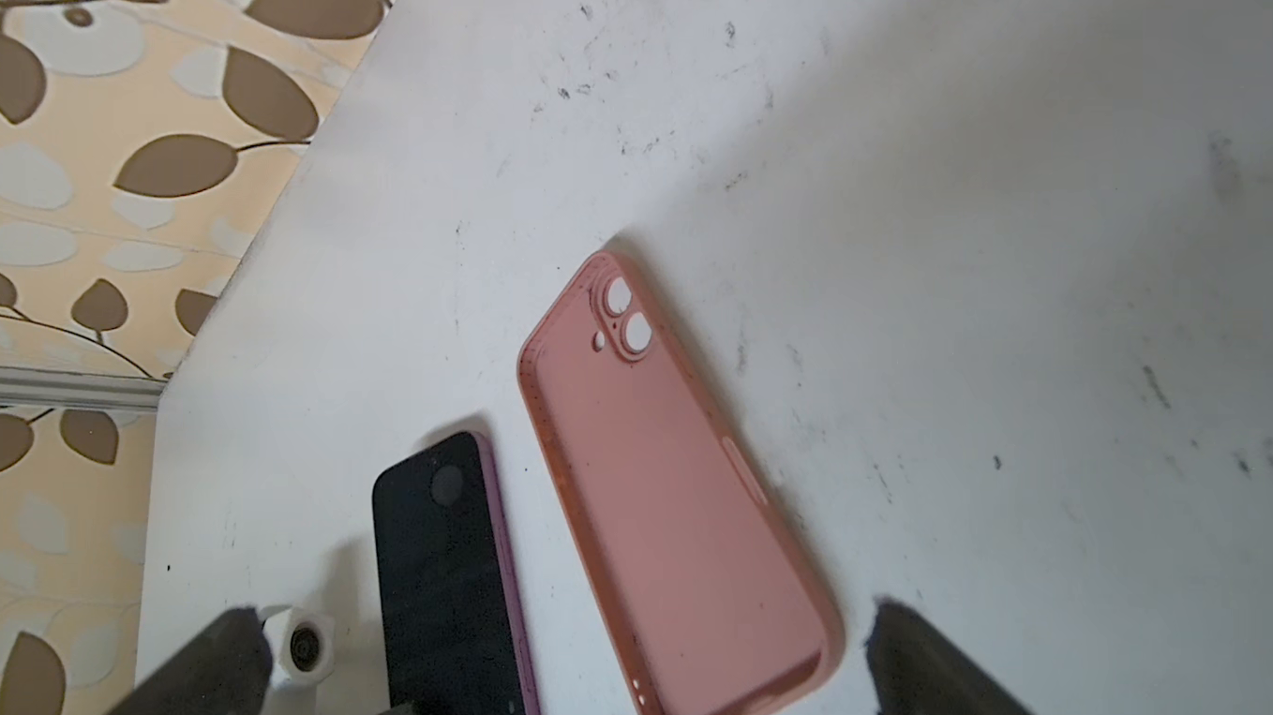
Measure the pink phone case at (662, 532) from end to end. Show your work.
True size ≈ 15.4 cm
Edge pixels: (542, 322), (766, 714)
Size in the image = √((766 − 542)² + (714 − 322)²) = 451 px
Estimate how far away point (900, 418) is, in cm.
16.7
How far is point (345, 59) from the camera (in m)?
0.55
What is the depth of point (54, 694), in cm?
70.2
